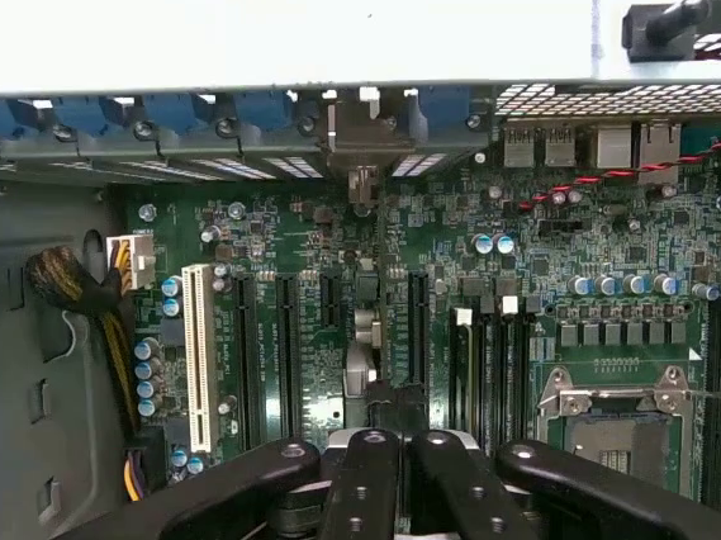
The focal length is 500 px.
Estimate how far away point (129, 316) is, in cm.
23.0
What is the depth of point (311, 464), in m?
0.099
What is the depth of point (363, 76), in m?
0.082
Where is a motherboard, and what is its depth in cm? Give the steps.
Position in the image: (546, 320)
Opposite edges: (136, 309), (707, 326)
Apparent span = sqrt((707 - 136)**2 + (326 - 309)**2) = 571 px
Actual span ~ 27.3 cm
Distance from the camera = focal length * actual span / apparent span = 500 * 27.3 / 571 = 23.9 cm
